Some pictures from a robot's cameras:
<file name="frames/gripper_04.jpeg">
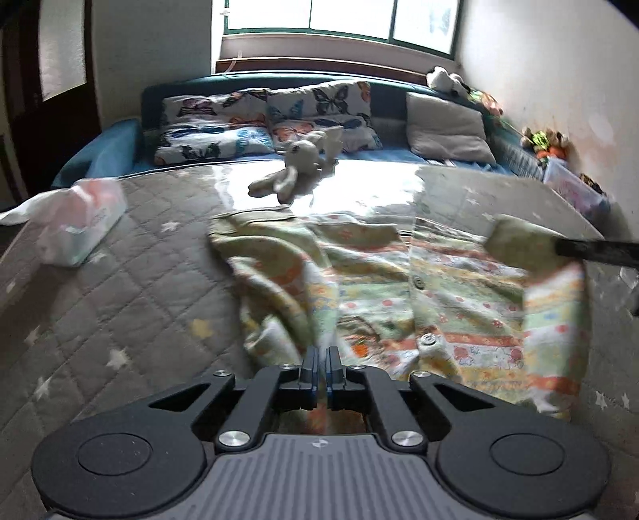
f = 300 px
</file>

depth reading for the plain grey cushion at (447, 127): 156 centimetres
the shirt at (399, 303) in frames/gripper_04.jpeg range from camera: 27 centimetres
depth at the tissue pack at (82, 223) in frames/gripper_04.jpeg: 25 centimetres
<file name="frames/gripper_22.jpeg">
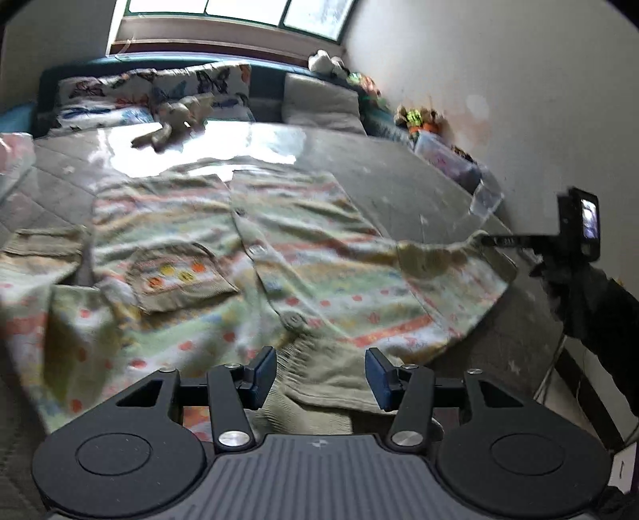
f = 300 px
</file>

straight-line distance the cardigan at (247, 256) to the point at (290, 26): 281 centimetres
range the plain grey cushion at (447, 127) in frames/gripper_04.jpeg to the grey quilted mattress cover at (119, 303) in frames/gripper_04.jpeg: 192 centimetres
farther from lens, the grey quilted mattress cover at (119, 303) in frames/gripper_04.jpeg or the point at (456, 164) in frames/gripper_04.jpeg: the point at (456, 164) in frames/gripper_04.jpeg
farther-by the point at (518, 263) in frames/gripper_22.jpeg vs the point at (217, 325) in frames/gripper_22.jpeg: 30 centimetres
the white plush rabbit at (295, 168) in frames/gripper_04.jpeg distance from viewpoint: 40 centimetres
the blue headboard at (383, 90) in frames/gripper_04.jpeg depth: 148 centimetres
